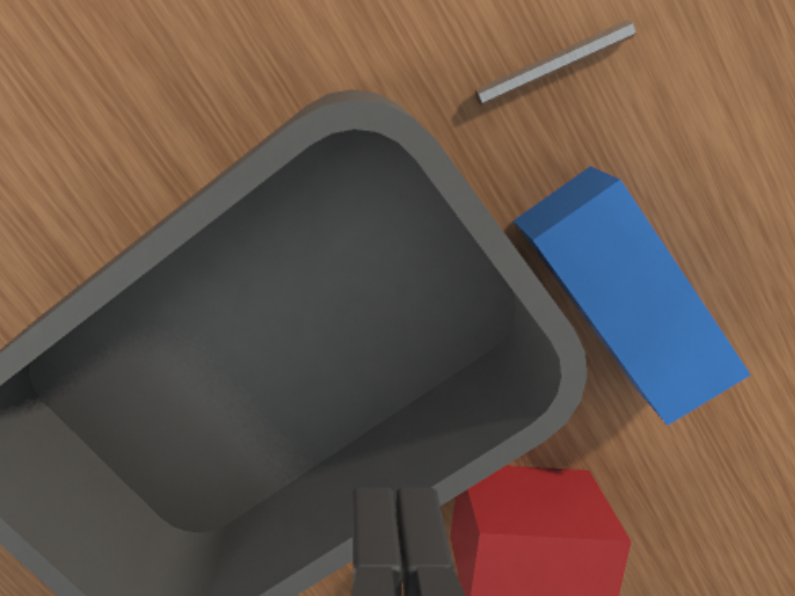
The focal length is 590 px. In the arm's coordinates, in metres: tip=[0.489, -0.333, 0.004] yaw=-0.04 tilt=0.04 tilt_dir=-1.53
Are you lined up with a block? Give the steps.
Block: at (632, 293)
Where the gripper would land: (372, 311)
Error right in the picture ≈ 0.080 m
Error up in the picture ≈ 0.015 m
Picture right, in the arm's axes = (cos(yaw), sin(yaw)) = (cos(-0.04), sin(-0.04)) = (0.999, -0.040)
Picture up, in the arm's axes = (-sin(yaw), cos(yaw)) = (0.040, 0.999)
Move = error right × picture right + error up × picture up = 0.080 × (0.999, -0.040) + 0.015 × (0.040, 0.999) = (0.081, 0.012) m
Goal = tip + move = (0.489, -0.333) + (0.081, 0.012) = (0.570, -0.321) m
Length of the move = √(0.081² + 0.012²) = 0.082 m
Lined up (within 0.02 m)? 0.082 ≥ 0.02, so no
